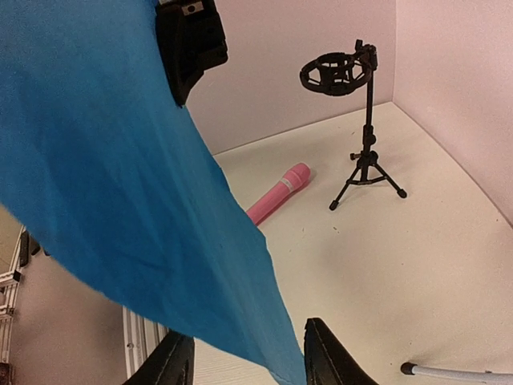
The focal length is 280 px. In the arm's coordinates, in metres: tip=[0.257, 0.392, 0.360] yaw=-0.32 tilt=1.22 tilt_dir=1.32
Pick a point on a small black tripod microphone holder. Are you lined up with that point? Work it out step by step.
Small black tripod microphone holder: at (337, 79)
Going straight down, the gripper lands at: (296, 384)
Offset right in the image ≈ 0.107 m
Offset up in the image ≈ 0.300 m
Image right, in the arm's axes = (cos(yaw), sin(yaw)) = (cos(-0.32), sin(-0.32)) = (0.949, -0.315)
Image up, in the arm's axes = (-sin(yaw), cos(yaw)) = (0.315, 0.949)
Move = offset right × image right + offset up × image up = 0.107 × (0.949, -0.315) + 0.300 × (0.315, 0.949) = (0.196, 0.251) m
New position = tip + move = (0.257, 0.392) + (0.196, 0.251) = (0.453, 0.643) m
Distance to move = √(0.196² + 0.251²) = 0.318 m
Lined up (within 0.02 m)? 0.318 ≥ 0.02, so no
